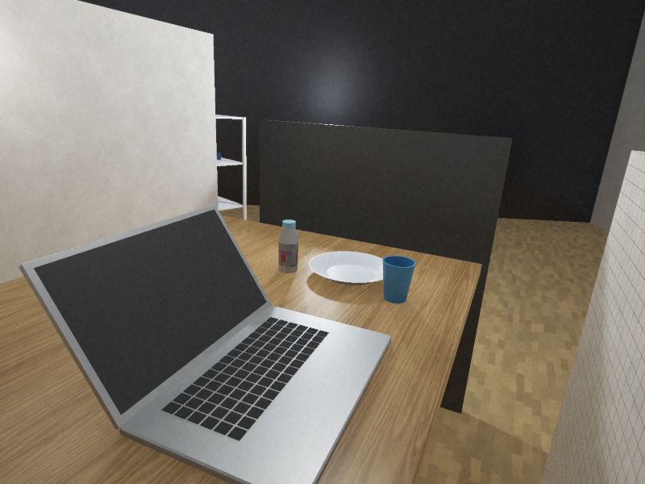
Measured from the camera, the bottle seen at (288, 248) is 95cm away.
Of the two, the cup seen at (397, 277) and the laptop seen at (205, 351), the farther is the cup.
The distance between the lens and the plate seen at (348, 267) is 101cm.
